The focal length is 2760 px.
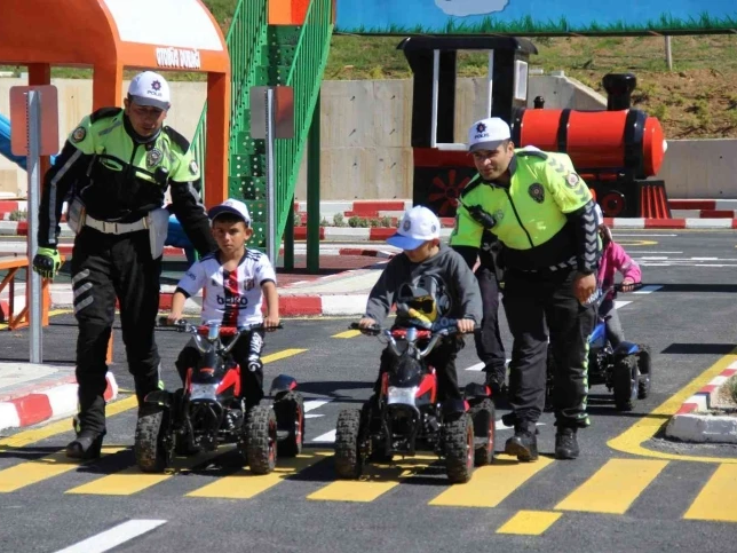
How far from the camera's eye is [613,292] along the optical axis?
1708cm

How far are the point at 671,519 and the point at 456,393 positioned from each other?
2.45m

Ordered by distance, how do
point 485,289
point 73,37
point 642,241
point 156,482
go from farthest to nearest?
point 642,241
point 73,37
point 485,289
point 156,482

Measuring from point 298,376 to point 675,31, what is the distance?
15.1 meters

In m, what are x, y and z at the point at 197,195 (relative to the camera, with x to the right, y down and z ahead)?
(-0.90, -0.43, 14.62)

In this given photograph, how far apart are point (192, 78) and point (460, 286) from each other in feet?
181

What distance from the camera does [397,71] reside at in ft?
223

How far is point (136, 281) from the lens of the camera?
14.3 m

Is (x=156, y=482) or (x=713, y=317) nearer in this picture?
(x=156, y=482)

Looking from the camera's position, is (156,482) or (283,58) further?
(283,58)

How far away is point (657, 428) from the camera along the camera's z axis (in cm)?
1532

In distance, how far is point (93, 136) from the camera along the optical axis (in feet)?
46.2

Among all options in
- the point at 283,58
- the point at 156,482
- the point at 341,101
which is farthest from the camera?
the point at 341,101

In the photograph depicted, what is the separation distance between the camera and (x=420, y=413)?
12.8 metres

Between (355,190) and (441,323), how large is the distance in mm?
44466

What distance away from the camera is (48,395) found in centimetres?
1625

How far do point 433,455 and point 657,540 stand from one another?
10.8 feet

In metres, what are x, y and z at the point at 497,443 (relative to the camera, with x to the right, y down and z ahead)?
(0.68, 0.89, 14.66)

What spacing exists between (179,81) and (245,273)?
46803 mm

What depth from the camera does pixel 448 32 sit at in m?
33.3

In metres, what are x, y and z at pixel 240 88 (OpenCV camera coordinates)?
(-1.34, -1.97, 28.95)

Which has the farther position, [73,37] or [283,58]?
[283,58]

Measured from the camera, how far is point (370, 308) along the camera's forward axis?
43.7 ft
